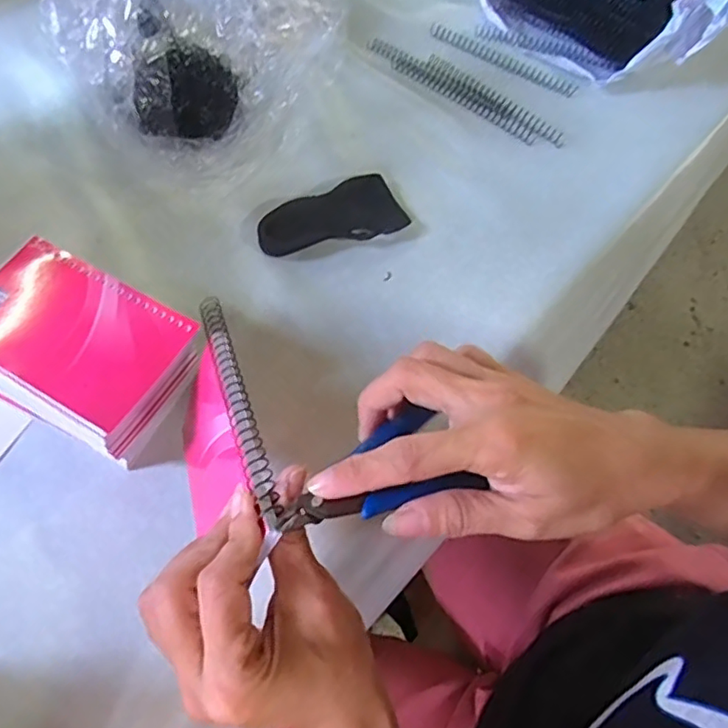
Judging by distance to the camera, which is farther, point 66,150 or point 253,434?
point 66,150

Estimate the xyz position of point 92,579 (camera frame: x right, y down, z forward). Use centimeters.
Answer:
(-16.3, 12.8, 34.9)

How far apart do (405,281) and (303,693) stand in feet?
0.98

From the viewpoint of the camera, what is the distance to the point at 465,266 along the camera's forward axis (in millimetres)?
469

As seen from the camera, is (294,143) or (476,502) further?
(294,143)

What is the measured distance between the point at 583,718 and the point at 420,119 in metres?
0.47

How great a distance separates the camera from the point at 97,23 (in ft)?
1.52

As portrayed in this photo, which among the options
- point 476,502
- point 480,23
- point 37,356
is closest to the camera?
point 476,502

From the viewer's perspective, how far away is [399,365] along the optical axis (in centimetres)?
27.2

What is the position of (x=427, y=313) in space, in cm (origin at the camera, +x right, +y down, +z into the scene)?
(4.7, -3.9, 44.4)

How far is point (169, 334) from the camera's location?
33.8 cm

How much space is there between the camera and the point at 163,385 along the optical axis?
330 mm

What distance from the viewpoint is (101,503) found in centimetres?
36.8

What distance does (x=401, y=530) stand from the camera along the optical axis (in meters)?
0.25

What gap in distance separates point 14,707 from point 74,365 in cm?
18.6

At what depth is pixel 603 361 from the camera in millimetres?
1326

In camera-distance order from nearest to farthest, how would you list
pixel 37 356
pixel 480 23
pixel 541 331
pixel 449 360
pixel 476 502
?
pixel 476 502, pixel 449 360, pixel 37 356, pixel 541 331, pixel 480 23

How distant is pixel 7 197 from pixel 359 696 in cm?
46.8

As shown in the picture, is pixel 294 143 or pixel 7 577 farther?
pixel 294 143

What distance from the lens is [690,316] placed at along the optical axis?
4.656 ft

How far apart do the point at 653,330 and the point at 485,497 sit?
129.2 cm

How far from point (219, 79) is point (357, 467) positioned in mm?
409

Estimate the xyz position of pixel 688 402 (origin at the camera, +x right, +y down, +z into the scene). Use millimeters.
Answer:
(693, 79, 1303)
